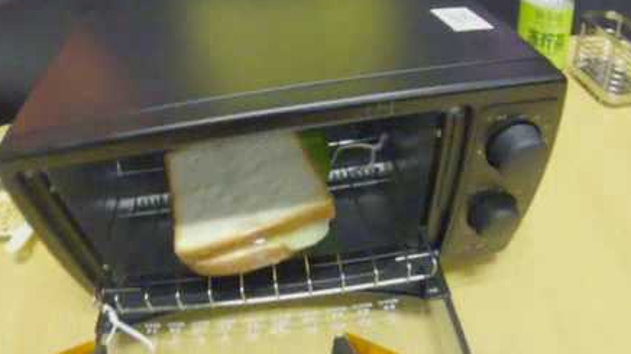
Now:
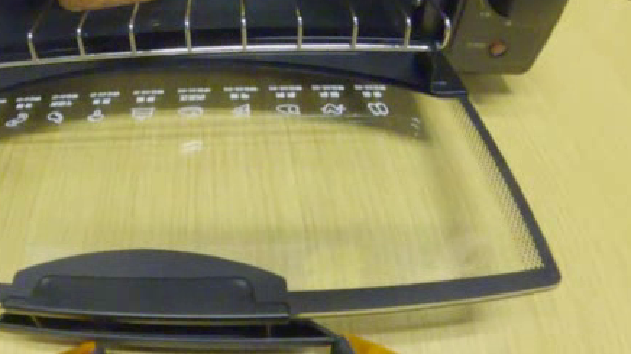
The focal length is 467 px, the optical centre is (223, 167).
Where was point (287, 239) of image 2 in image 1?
out of view
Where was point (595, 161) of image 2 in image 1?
[561, 305]
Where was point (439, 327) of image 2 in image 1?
out of view
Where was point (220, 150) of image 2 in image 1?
[304, 344]
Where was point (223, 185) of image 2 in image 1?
out of view
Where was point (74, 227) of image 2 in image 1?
out of view
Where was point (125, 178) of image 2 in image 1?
out of view
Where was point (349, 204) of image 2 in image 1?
out of view
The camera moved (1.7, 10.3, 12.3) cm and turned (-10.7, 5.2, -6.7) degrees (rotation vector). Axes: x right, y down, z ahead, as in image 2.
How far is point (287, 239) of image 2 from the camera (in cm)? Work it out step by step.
In image 1: out of view, so can't triangulate
Estimated depth ≈ 18.8 cm
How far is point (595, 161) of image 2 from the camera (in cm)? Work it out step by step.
In image 1: (561, 305)
Lens distortion: too large to triangulate
Estimated depth ≈ 20.2 cm
